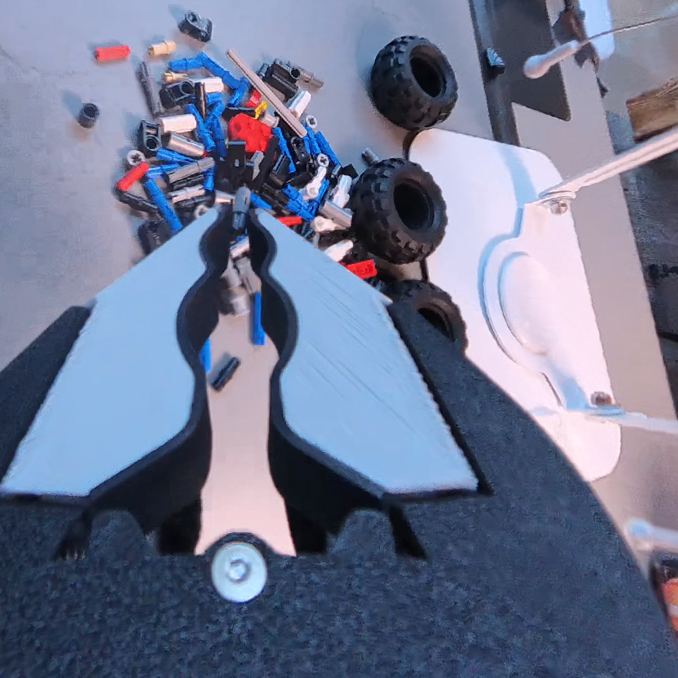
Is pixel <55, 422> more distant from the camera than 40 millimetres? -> Yes
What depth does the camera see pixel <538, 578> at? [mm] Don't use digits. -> Sixty-six millimetres
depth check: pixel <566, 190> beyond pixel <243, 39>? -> Yes
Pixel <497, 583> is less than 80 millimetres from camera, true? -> Yes
